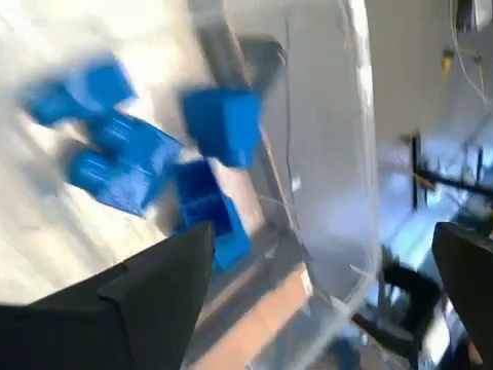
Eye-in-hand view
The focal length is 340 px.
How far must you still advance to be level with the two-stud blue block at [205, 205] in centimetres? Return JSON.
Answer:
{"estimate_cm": 18.3}
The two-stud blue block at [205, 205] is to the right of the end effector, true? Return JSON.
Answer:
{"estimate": false}
